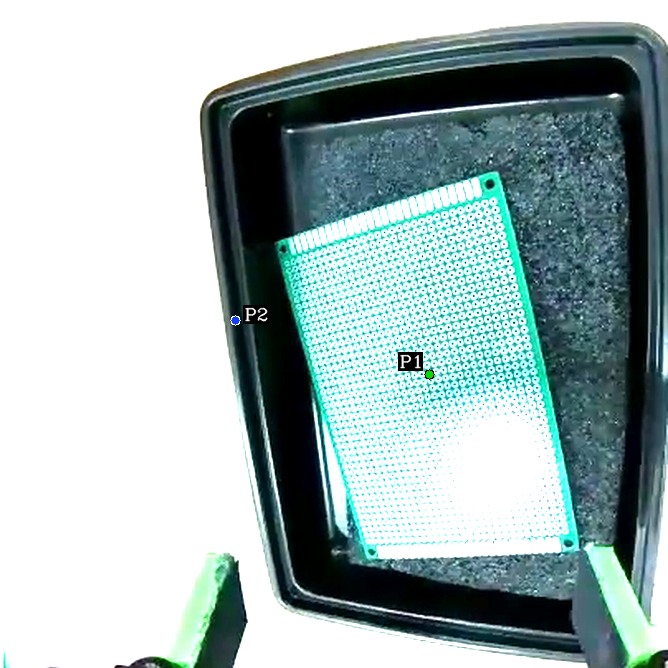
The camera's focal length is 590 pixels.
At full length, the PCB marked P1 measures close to 12.1 centimetres.
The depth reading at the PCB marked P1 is 18.9 centimetres.
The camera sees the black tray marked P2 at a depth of 18.7 centimetres.
